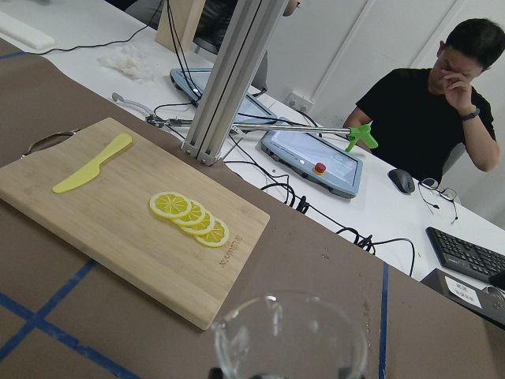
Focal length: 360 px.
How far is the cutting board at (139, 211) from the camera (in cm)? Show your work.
Physical size ≈ 32.3 cm
Edges: (42, 151), (238, 274)
Apparent size = √((238 − 42)² + (274 − 151)²) = 231 px
Distance = focal length × physical size / apparent size = 360 × 32.3 / 231 = 50.3 cm
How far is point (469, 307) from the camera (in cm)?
75.0
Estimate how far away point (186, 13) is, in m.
1.185
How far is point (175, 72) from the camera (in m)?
1.077
